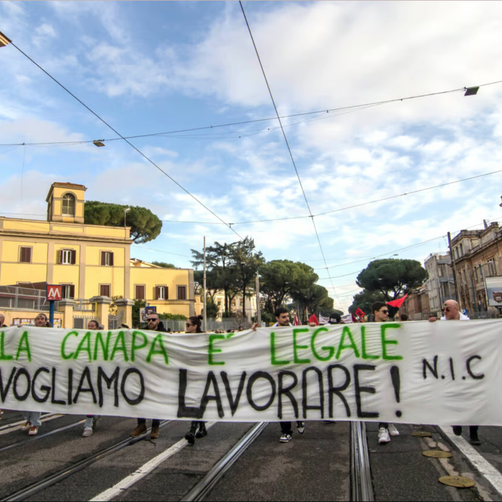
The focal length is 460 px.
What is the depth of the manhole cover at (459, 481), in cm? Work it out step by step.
Edge pixels: (438, 479), (475, 483)
Real size ≈ 34.4 cm
Size in the image = √((475 - 438)² + (483 - 479)²) = 37 px
Depth = focal length · real size / size in the image = 460 · 34.4 / 37 = 427.7 cm
